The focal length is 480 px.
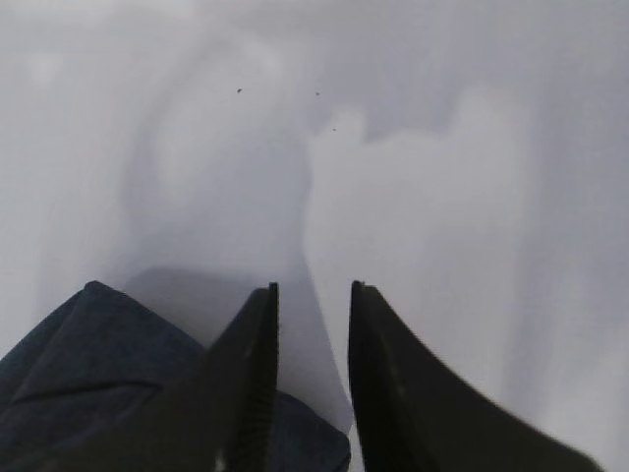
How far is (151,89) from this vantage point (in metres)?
0.220

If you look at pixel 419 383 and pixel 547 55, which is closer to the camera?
pixel 419 383

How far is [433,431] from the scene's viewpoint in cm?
6.4

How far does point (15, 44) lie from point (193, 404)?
23.8cm

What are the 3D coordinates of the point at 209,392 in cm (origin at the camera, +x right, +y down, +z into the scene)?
(-1.7, 2.7, 7.5)

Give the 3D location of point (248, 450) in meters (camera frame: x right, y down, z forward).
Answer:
(-0.011, 0.036, 0.076)

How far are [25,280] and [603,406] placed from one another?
26.1 centimetres

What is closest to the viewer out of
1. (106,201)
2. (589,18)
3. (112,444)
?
(112,444)

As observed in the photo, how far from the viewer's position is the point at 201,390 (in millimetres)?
75

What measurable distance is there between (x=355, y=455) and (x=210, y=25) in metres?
0.194

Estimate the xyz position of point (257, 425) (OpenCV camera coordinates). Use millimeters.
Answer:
(-11, 37, 87)

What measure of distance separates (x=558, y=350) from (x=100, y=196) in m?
0.209

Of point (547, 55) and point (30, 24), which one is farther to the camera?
point (30, 24)

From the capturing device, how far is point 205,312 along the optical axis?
0.712 feet

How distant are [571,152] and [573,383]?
87 millimetres

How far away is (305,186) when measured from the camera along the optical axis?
207 millimetres

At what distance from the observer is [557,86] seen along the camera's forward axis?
0.592 ft

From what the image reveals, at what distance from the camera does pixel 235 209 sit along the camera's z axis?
0.214 metres

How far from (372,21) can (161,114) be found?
102 millimetres

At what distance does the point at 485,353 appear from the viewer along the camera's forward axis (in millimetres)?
192

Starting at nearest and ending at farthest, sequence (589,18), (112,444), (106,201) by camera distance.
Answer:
(112,444) < (589,18) < (106,201)

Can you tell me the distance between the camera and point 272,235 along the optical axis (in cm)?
21.0

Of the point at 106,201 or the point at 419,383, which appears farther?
the point at 106,201
